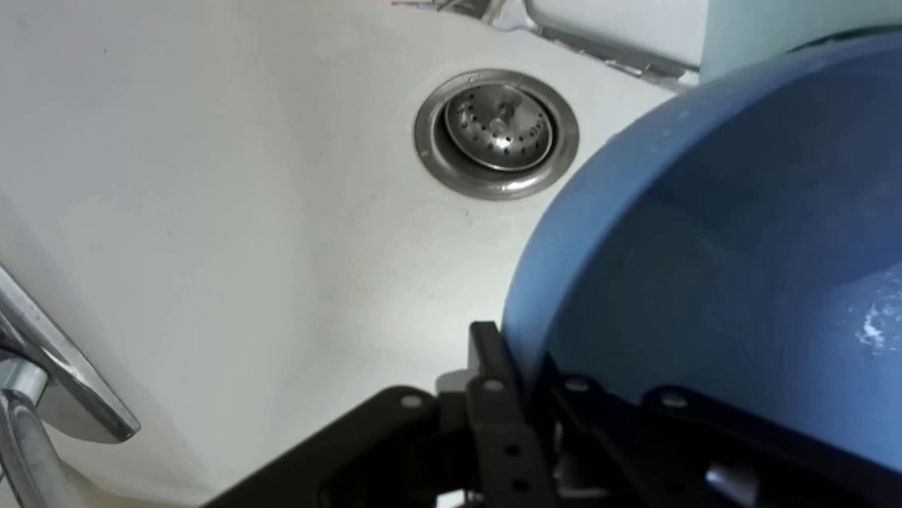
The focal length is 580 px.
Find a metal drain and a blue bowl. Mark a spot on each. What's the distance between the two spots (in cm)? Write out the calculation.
Metal drain: pixel (498, 131), depth ≈ 42.7 cm
Blue bowl: pixel (743, 263), depth ≈ 18.6 cm
Gap across the image ≈ 11.4 cm
Depth gap = 42.7 − 18.6 = 24.1 cm
Total distance = √(gap across the image² + depth gap²) = √(11.4² + 24.1²) = 26.7 cm
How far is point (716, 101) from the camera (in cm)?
12.1
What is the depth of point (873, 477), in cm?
9.7
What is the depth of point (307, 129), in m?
0.422
